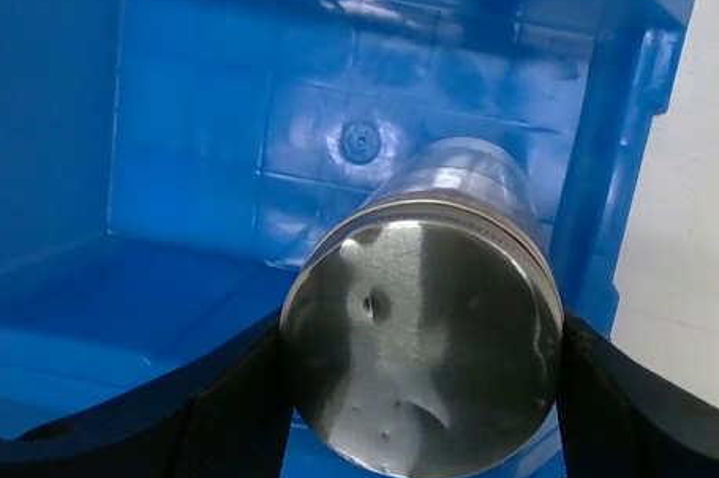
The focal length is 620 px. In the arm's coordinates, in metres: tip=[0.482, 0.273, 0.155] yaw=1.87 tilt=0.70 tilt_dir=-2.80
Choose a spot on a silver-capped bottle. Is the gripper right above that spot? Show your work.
Silver-capped bottle: pixel (424, 338)
Going straight down, the gripper lands at: (427, 319)
Offset right in the image ≈ 0.001 m
Offset up in the image ≈ 0.004 m
Image right, in the arm's axes = (cos(yaw), sin(yaw)) = (cos(1.87), sin(1.87)) = (-0.295, 0.956)
Image up, in the arm's axes = (-sin(yaw), cos(yaw)) = (-0.956, -0.295)
Move = offset right × image right + offset up × image up = 0.001 × (-0.295, 0.956) + 0.004 × (-0.956, -0.295) = (-0.004, 0.000) m
Goal = tip + move = (0.482, 0.273) + (-0.004, 0.000) = (0.478, 0.273) m
Length of the move = √((-0.004)² + 0.000²) = 0.004 m
Lined up (within 0.02 m)? 0.004 < 0.02, so yes
